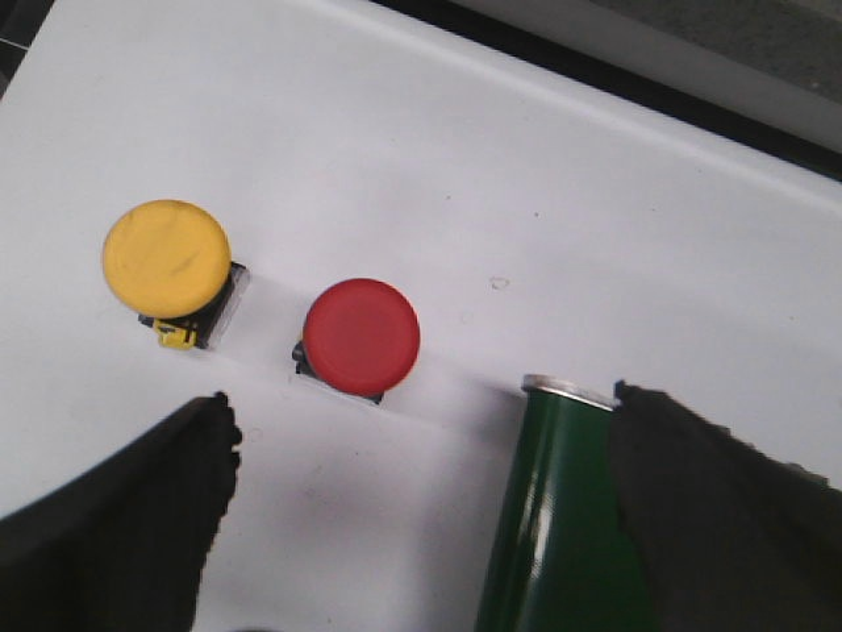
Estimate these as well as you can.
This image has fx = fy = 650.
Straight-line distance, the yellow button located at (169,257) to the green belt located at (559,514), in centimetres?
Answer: ~15.2 centimeters
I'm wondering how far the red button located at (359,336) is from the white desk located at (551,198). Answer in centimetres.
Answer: ~15.1 centimeters
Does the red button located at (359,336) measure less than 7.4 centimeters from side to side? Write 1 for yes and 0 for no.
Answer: 1
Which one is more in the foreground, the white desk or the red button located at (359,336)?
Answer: The red button
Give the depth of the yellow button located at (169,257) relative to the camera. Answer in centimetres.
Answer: ~20.6 centimeters
